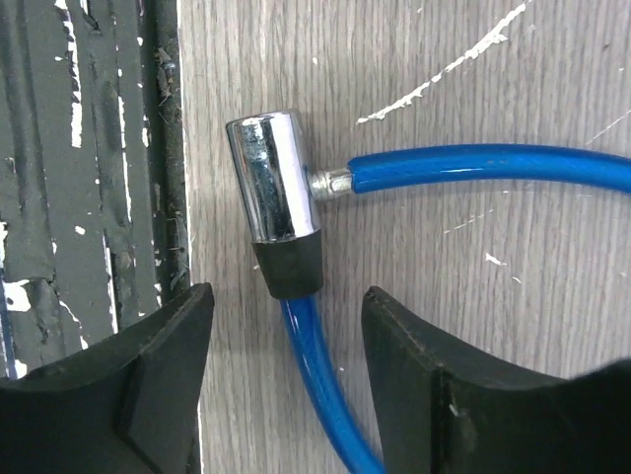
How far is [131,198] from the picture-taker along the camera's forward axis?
0.151 metres

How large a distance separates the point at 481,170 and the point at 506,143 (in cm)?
1.6

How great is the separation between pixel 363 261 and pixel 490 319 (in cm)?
5.6

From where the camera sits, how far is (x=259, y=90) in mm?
148

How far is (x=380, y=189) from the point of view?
0.145 metres

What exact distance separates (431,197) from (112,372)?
12.3 centimetres

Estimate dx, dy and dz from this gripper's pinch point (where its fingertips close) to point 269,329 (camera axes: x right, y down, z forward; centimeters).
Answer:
(-0.7, 1.6, 1.5)

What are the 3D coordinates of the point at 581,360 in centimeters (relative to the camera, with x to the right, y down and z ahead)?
(10.6, 4.9, 17.4)

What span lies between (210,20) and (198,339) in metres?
0.106

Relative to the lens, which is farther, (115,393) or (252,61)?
(252,61)

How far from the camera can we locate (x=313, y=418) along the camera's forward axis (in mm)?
171

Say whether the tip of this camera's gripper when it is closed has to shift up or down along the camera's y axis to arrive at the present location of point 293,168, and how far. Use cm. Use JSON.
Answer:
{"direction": "up", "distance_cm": 4.1}

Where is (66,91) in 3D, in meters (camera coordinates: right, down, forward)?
(-0.086, -0.050, 0.143)

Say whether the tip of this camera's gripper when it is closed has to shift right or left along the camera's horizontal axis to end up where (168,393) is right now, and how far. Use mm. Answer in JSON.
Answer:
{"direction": "left", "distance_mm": 22}

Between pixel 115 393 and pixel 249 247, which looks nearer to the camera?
pixel 115 393

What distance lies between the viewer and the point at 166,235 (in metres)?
0.157

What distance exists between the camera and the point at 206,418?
0.551 feet

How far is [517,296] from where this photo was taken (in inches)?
6.60

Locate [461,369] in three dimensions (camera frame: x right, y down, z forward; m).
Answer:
(0.026, 0.023, 0.076)

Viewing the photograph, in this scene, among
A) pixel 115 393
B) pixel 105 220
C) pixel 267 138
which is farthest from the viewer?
pixel 105 220

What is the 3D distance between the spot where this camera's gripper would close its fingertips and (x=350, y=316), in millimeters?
31

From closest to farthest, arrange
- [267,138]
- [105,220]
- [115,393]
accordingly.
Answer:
[115,393] → [267,138] → [105,220]

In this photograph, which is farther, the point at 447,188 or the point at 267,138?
the point at 447,188

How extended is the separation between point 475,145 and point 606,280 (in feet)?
0.250

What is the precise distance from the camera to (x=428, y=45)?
0.150 meters

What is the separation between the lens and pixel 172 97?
0.148 meters

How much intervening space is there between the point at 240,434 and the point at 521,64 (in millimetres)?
175
